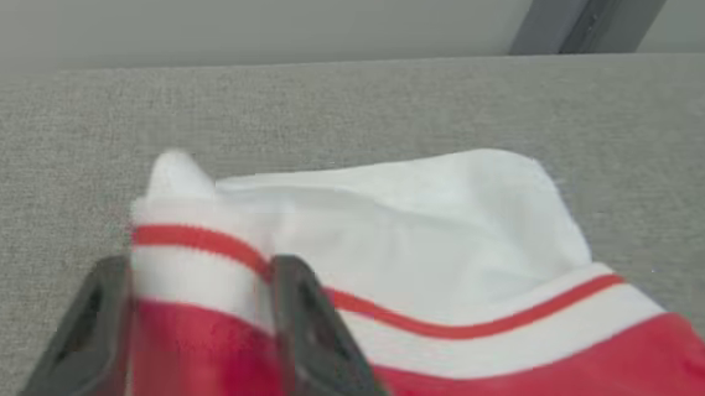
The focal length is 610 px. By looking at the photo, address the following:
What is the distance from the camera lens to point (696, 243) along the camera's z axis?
210 mm

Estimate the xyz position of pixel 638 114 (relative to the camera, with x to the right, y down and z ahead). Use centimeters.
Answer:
(10.2, -3.0, 24.9)

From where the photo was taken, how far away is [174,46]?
563 mm

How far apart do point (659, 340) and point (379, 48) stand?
0.476 m

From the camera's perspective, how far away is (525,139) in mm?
233

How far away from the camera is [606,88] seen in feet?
0.848

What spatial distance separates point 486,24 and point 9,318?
0.544 m

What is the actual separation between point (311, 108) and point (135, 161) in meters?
0.069

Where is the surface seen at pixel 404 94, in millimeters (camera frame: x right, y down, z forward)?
(18, -39, 243)

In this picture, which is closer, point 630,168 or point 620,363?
point 620,363

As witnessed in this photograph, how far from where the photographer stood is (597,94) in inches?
10.06

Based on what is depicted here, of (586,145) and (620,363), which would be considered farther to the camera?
(586,145)

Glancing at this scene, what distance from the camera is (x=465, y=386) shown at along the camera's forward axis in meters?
0.159

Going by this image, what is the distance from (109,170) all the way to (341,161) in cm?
8.0

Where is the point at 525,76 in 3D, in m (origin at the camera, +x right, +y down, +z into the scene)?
(0.065, -0.047, 0.258)

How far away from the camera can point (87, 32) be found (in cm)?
52.8

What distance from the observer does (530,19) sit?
62.1 cm

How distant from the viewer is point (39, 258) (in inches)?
6.77

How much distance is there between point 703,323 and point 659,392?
0.032 meters

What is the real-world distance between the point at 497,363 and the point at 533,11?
514 mm
